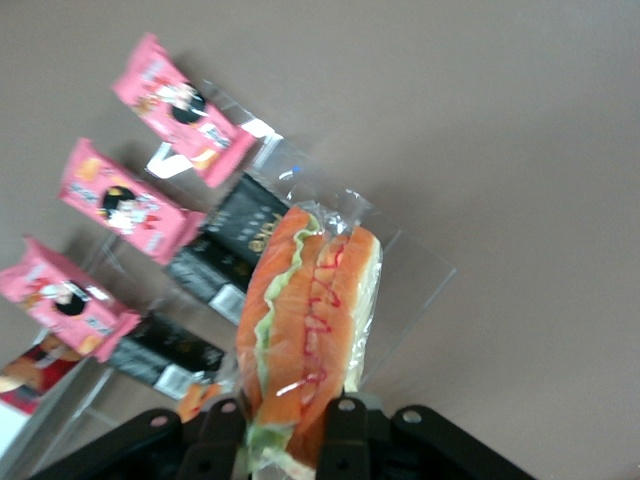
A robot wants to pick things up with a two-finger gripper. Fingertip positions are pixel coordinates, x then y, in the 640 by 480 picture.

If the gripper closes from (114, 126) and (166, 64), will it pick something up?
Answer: No

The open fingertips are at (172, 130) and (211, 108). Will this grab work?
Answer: No

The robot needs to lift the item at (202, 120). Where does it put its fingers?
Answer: [[162, 145], [215, 86]]

